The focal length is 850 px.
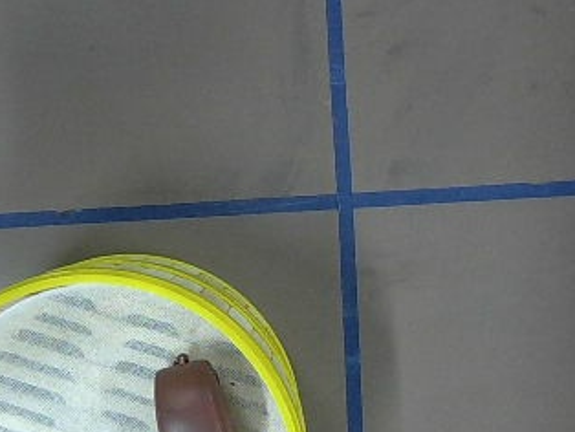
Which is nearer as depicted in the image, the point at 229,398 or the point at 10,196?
the point at 229,398

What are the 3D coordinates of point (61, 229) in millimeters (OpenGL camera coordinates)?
(-150, -9, -553)

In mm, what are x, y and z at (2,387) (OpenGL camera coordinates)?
(-163, -98, -475)

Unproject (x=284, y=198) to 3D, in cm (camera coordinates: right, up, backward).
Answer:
(-0.2, 1.1, -55.3)

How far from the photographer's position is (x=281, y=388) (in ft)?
1.44

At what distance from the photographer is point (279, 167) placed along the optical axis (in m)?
0.55

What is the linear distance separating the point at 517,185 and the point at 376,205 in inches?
3.58

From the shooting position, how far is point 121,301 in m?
0.47

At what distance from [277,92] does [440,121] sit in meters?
0.11

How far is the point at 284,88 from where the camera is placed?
0.55 metres

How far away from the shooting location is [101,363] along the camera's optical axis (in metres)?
0.48

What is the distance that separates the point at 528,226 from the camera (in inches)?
21.81

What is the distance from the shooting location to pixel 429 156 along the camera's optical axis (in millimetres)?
553

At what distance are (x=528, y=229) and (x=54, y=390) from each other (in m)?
0.31

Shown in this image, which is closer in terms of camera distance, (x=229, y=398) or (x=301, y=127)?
(x=229, y=398)

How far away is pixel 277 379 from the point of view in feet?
1.44

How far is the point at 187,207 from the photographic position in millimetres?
553

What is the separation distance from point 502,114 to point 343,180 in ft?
0.36

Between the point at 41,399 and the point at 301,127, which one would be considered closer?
the point at 41,399

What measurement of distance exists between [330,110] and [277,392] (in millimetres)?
200

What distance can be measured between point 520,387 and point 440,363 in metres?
0.05
